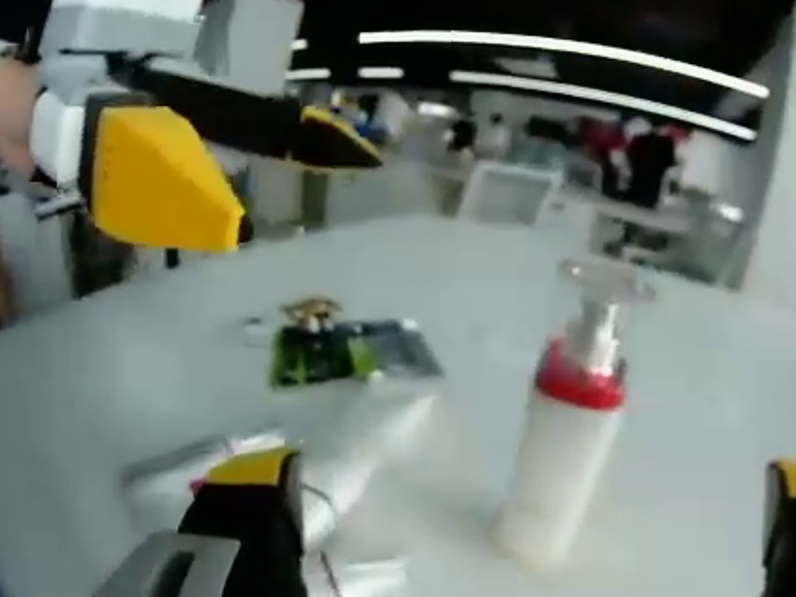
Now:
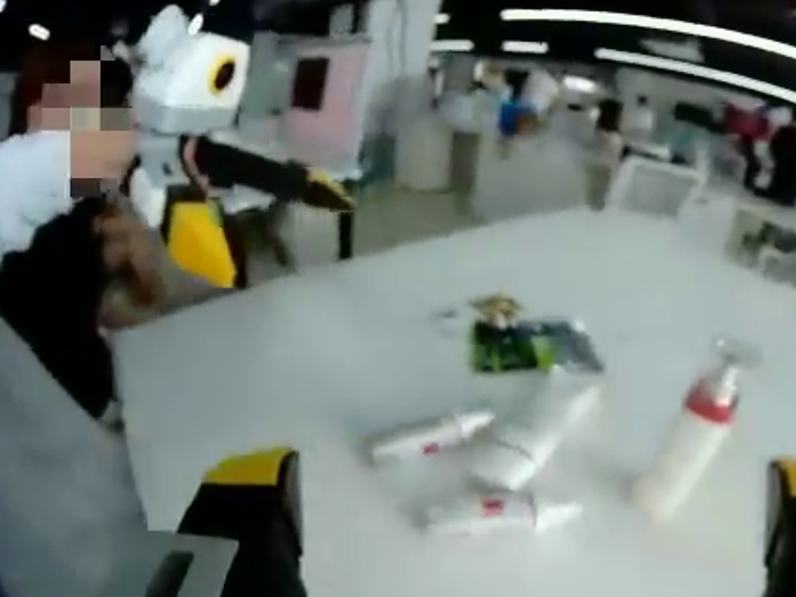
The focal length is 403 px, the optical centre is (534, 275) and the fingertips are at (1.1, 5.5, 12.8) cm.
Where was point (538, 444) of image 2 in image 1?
[343, 479]
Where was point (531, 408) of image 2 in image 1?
[337, 428]
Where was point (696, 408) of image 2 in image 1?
[559, 389]
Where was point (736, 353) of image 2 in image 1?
[607, 289]
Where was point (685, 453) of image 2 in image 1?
[561, 466]
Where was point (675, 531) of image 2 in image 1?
[565, 575]
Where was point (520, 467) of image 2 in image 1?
[312, 514]
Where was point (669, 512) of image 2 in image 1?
[557, 557]
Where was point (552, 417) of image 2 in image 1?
[366, 439]
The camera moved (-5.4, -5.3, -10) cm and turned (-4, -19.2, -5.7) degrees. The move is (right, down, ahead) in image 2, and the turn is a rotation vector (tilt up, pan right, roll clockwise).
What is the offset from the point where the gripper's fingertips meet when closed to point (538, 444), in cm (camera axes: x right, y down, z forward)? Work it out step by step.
In image 1: (343, 479)
Lens distortion: too large to triangulate
Depth ≈ 32.5 cm
Right of the camera ≈ 0.3 cm
Down from the camera ≈ 14.5 cm
Offset = (right, down, depth) - fingertips = (0.3, 14.5, 32.5) - (1.1, 5.5, 12.8) = (-0.8, 9.0, 19.7) cm
Would the fingertips close on that exact spot? no
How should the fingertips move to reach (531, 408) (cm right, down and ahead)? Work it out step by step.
In image 1: (337, 428)
Lens distortion: too large to triangulate
Depth ≈ 38.3 cm
Right of the camera ≈ -0.3 cm
Down from the camera ≈ 13.1 cm
Offset = (right, down, depth) - fingertips = (-0.3, 13.1, 38.3) - (1.1, 5.5, 12.8) = (-1.4, 7.6, 25.5) cm
Would the fingertips close on that exact spot? no
